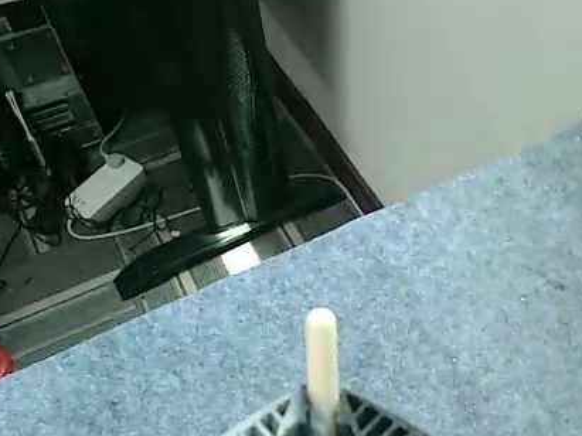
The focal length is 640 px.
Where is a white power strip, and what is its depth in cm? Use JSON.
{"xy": [106, 188], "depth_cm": 137.9}
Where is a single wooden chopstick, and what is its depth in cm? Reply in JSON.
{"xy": [322, 344], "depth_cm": 12.5}
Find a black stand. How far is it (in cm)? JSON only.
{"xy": [208, 102], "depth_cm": 106.8}
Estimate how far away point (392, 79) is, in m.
1.069
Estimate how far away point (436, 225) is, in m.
0.462
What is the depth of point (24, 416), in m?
0.383
